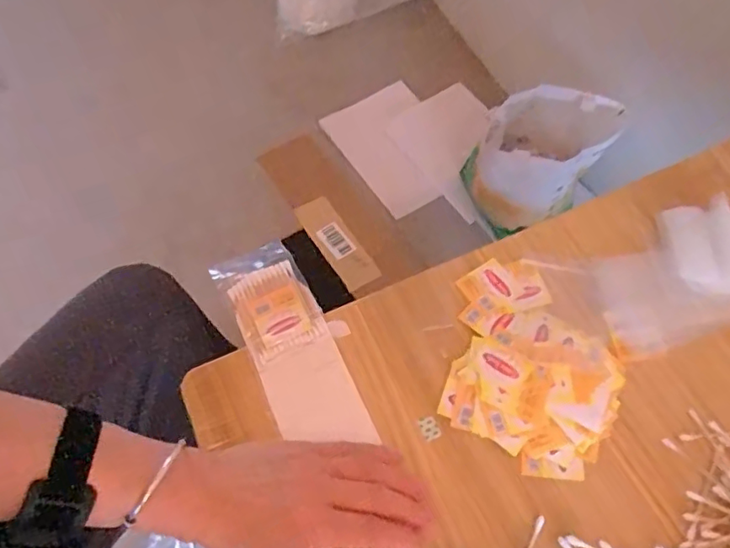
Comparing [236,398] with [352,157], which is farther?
[352,157]

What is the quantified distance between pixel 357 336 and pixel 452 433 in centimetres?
10.9

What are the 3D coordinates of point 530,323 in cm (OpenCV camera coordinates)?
(13.7, 4.1, 46.7)

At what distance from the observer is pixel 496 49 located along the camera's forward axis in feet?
7.645

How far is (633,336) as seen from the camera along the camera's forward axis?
46.0 centimetres

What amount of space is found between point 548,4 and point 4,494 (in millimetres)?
2375

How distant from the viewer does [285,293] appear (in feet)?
1.576

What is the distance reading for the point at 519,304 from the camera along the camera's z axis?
1.572 feet

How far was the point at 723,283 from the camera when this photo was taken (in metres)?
0.466

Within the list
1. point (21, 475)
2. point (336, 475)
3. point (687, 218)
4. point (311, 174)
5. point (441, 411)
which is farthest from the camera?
point (311, 174)

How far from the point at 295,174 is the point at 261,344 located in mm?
1217

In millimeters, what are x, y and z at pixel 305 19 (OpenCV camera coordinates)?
(-280, -1184, 2590)

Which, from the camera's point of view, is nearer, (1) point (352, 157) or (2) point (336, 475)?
(2) point (336, 475)

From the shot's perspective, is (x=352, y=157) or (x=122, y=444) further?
(x=352, y=157)

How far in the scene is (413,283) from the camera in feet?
1.619

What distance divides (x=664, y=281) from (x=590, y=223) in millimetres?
77

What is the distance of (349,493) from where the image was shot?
0.365 meters

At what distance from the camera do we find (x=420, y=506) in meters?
0.395

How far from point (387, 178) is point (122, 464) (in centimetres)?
187.0

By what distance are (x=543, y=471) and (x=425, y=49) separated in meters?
2.228

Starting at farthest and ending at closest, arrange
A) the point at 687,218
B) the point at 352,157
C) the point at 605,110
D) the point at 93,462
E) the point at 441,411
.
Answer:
the point at 352,157, the point at 605,110, the point at 687,218, the point at 441,411, the point at 93,462

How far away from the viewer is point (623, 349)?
0.457m

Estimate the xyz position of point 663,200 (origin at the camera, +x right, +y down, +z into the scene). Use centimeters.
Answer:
(26.8, -6.6, 51.2)
